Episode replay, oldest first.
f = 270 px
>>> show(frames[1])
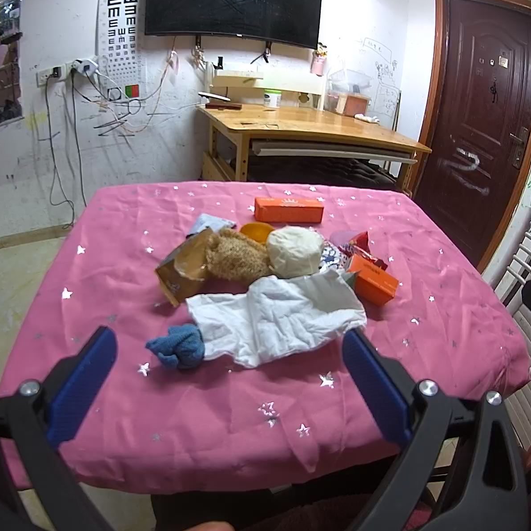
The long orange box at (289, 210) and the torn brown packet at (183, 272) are 18.0cm apart.
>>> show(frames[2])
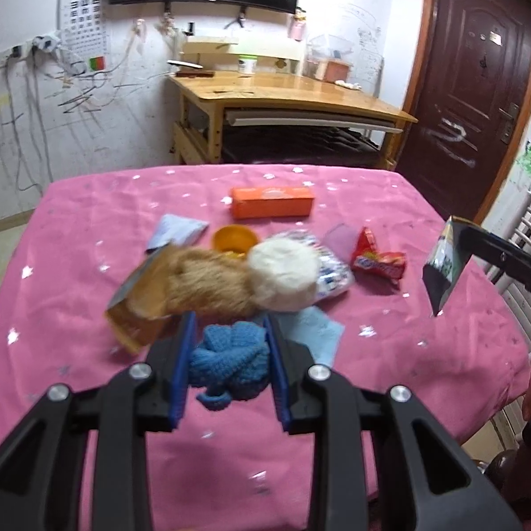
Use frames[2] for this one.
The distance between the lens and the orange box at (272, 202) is 28.2cm.
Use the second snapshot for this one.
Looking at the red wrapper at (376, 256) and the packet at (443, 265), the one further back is the red wrapper.
